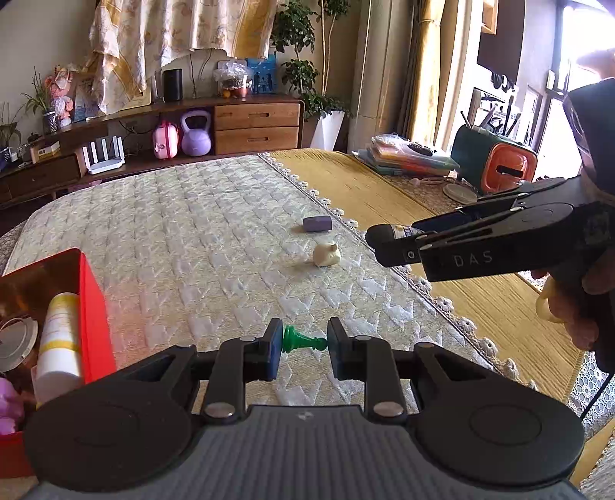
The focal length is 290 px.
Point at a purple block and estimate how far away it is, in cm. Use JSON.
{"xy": [321, 223], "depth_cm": 36.8}
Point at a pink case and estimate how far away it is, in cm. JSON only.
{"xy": [165, 137], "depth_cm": 136.1}
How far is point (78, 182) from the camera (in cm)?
124.3
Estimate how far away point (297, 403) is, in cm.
19.2
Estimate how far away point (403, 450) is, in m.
0.046
